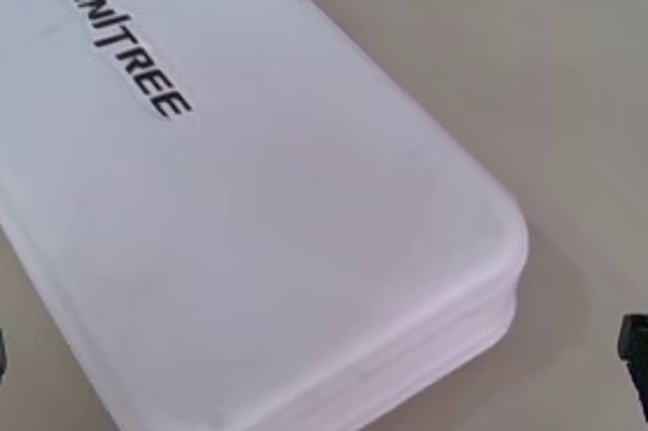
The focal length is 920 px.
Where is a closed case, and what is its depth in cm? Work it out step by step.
Pixel: (185, 154)
Opposite edges: (7, 235), (340, 30)
Size in pixels = sqrt((340 - 7)^2 + (235 - 30)^2) = 391 px
Physical size: about 8.3 cm
Depth = focal length * physical size / size in pixels = 920 * 8.3 / 391 = 19.5 cm
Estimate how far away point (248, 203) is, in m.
0.172
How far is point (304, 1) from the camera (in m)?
0.207
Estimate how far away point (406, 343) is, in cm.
15.7
